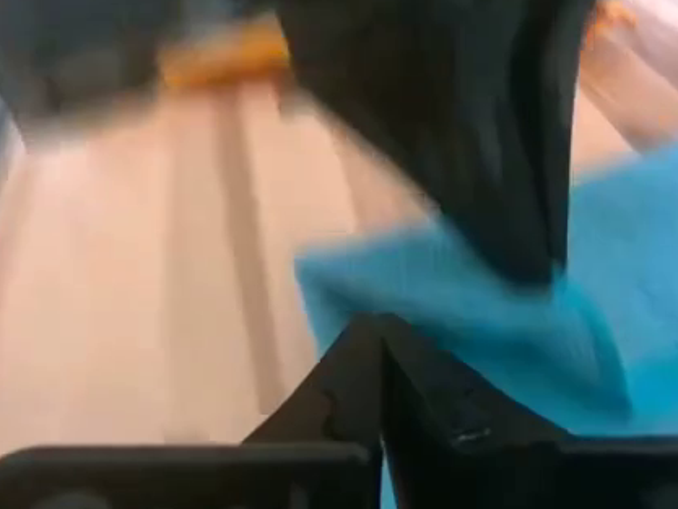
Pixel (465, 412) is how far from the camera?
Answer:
2.6 inches
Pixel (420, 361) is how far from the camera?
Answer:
3.2 inches
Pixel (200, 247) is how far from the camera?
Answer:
9.1 inches
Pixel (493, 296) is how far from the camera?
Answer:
7.8 inches
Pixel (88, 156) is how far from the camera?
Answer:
11.0 inches
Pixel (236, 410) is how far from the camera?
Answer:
7.2 inches
